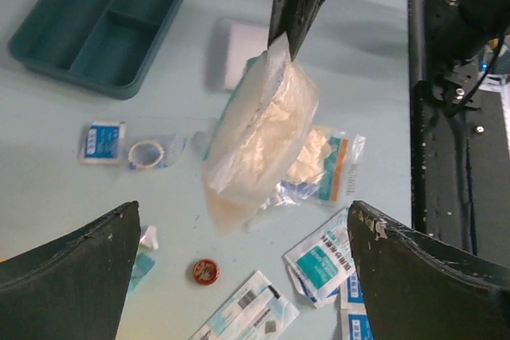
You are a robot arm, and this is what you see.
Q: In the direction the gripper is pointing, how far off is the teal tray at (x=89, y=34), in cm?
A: approx. 32.3 cm
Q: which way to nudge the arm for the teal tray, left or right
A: left
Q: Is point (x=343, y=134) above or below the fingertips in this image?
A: above
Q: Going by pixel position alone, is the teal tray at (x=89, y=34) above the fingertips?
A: yes
